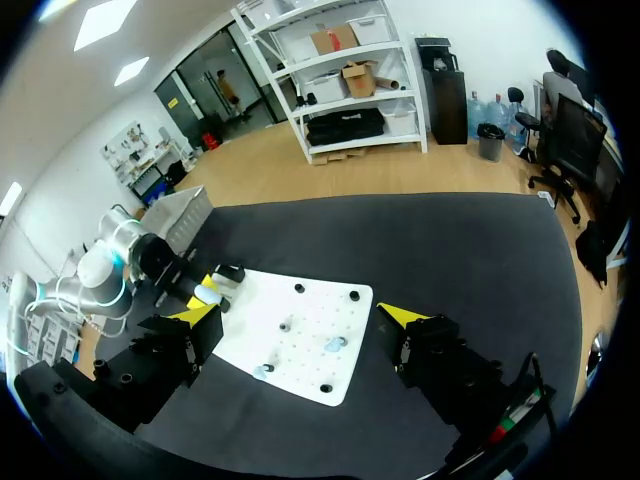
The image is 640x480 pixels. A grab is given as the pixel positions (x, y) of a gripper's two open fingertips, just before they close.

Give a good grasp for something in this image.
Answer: [[255, 365], [281, 384]]

